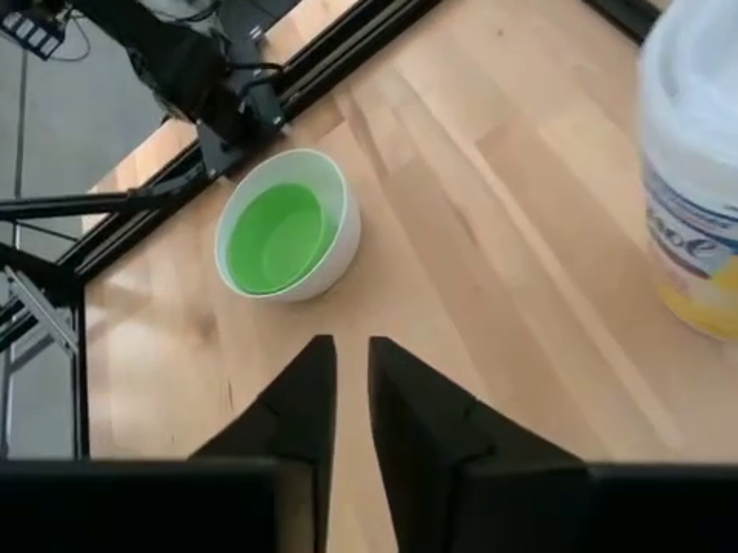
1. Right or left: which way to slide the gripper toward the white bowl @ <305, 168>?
left
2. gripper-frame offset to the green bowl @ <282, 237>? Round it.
left 0.04 m, down 0.10 m, forward 0.43 m
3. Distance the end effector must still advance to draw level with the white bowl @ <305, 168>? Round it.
0.43 m
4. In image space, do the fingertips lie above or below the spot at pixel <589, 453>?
above
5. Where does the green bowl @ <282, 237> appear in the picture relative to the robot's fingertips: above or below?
above
